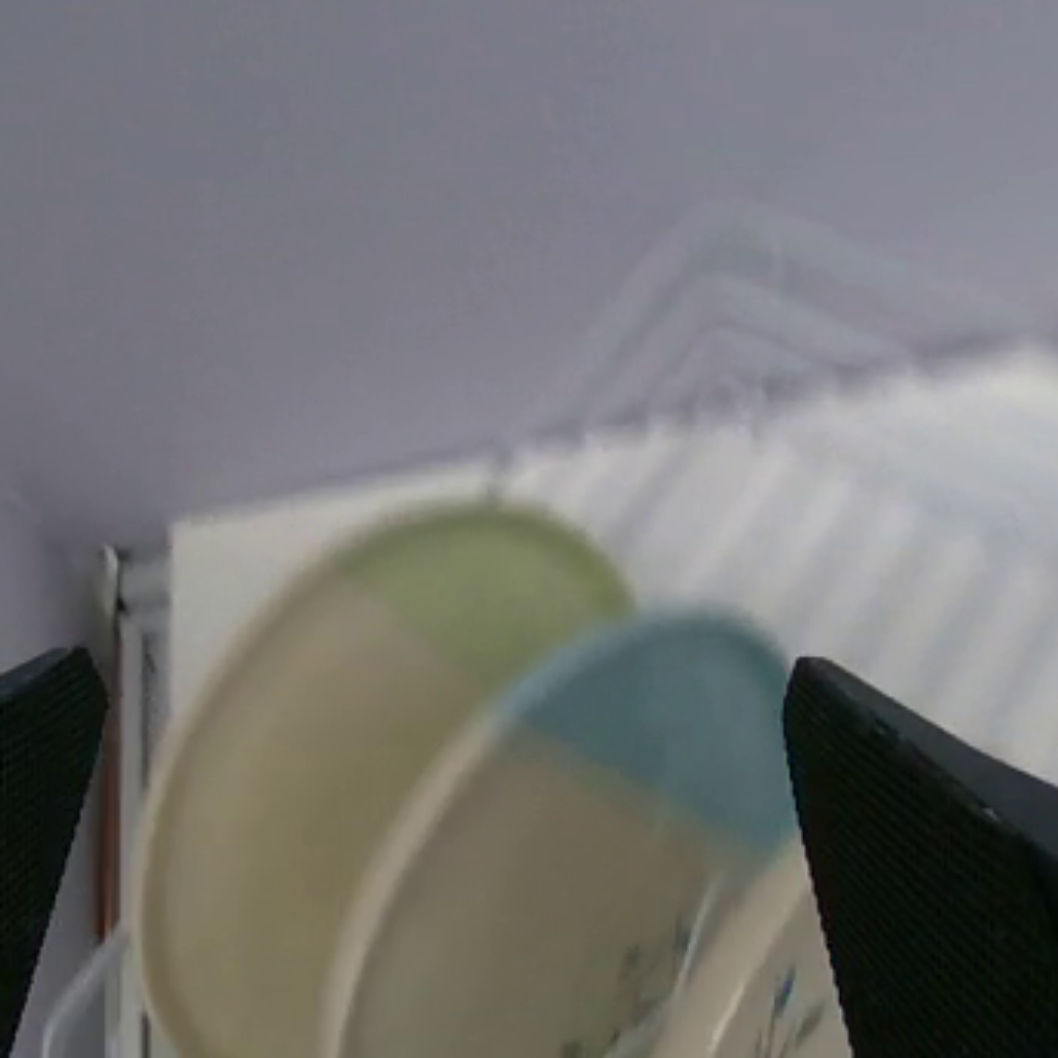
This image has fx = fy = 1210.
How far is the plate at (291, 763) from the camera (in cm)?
35.6
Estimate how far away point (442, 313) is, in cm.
49.7
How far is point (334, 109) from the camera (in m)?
0.41
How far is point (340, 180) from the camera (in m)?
0.43
